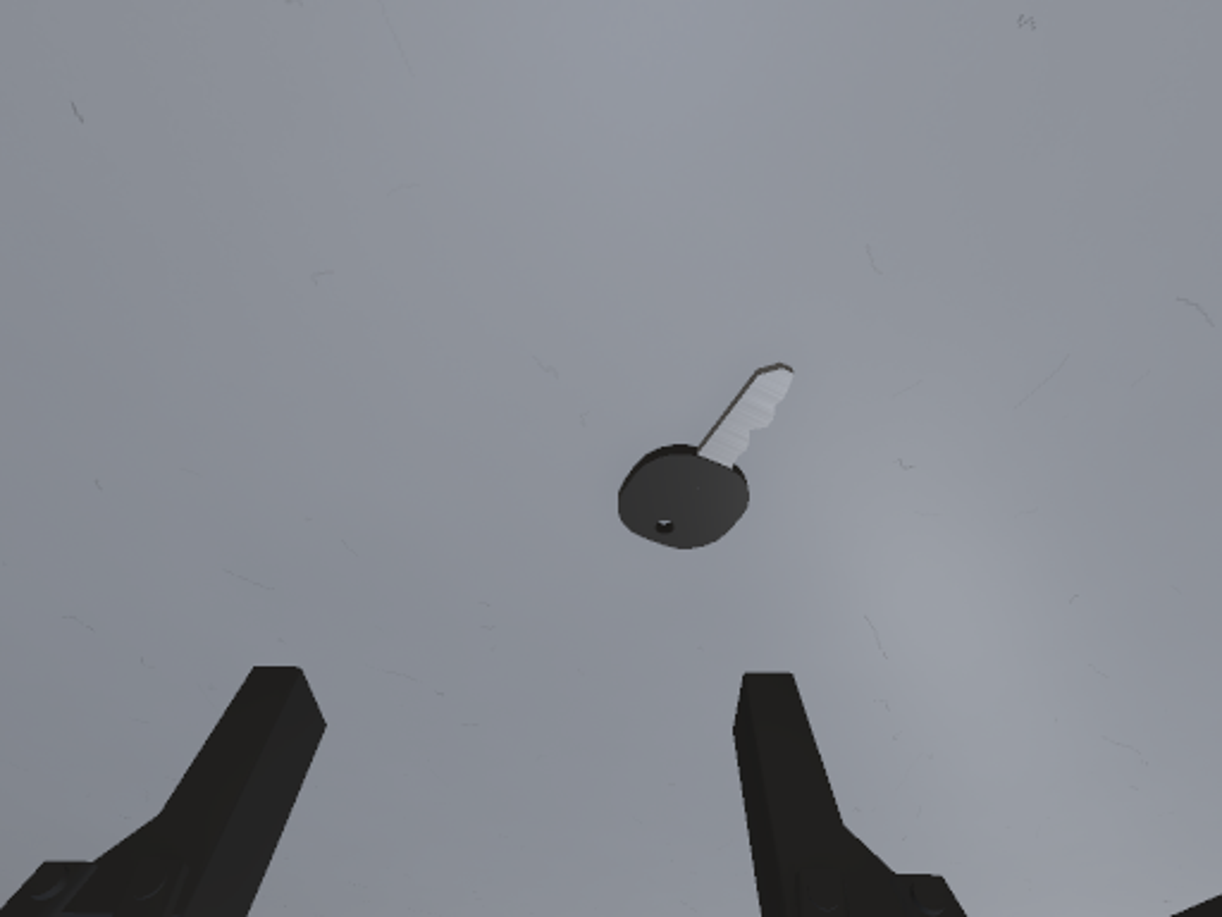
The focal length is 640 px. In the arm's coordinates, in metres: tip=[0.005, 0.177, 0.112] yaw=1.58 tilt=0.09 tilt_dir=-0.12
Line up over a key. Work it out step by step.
Key: pixel (700, 474)
Where the gripper would land: (540, 593)
Gap right in the picture ≈ 0.034 m
Gap up in the picture ≈ 0.041 m
Picture right, in the arm's axes = (cos(yaw), sin(yaw)) = (cos(1.58), sin(1.58)) = (-0.009, 1.000)
Picture up, in the arm's axes = (-sin(yaw), cos(yaw)) = (-1.000, -0.009)
Move = gap right * picture right + gap up * picture up = 0.034 * (-0.009, 1.000) + 0.041 * (-1.000, -0.009) = (-0.041, 0.034) m
Goal = tip + move = (0.005, 0.177) + (-0.041, 0.034) = (-0.036, 0.211) m
Distance to move = sqrt((-0.041)^2 + 0.034^2) = 0.053 m
Lined up already (within 0.02 m)? 0.053 >= 0.02, so no
